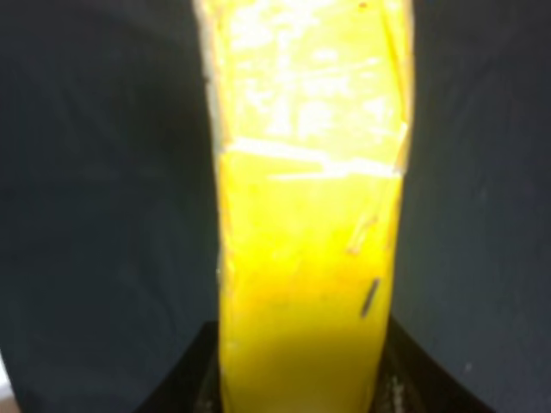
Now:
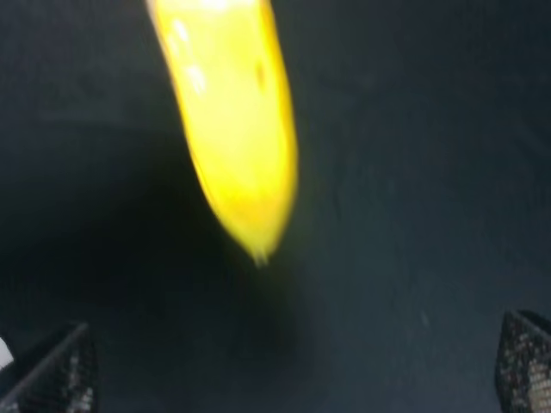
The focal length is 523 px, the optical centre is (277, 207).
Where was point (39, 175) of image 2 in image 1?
[14, 61]
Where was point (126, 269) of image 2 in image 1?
[113, 212]
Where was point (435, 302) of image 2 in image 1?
[489, 334]
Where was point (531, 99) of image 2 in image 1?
out of view
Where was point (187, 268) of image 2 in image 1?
[192, 227]
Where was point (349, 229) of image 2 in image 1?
[412, 225]
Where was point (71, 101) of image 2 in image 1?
out of view
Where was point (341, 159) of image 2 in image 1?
[429, 131]
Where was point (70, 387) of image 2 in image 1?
on the gripper
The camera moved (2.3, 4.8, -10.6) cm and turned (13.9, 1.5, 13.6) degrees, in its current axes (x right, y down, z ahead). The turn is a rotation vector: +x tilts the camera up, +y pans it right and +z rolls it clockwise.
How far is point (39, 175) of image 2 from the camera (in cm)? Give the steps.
Match in image 1: (14, 61)
Lens distortion: small
With the camera's turn undone = (14, 61) rotated by (-13.9, -1.5, -13.6) degrees = (-9, 255)
Shift in y = 255 - 175 = 80 px
Pixels from centre = 255 - 207 = 48 px
Depth = (focal length * move down - pixels from centre * move ahead) / shift = (523 * 4.8 - 48 * (-10.6)) / 80 = (2510.4 - (-508.8)) / 80 = 3019.2 / 80 = 37.7 cm
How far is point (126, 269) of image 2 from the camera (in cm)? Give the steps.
Match in image 1: (113, 212)
Lens distortion: small
With the camera's turn undone = (113, 212) rotated by (-13.9, -1.5, -13.6) degrees = (112, 384)
Shift in y = 384 - 269 = 115 px
Pixels from centre = 384 - 207 = 177 px
Depth = (focal length * move down - pixels from centre * move ahead) / shift = (523 * 4.8 - 177 * (-10.6)) / 115 = (2510.4 - (-1876.2)) / 115 = 4386.6 / 115 = 38.1 cm
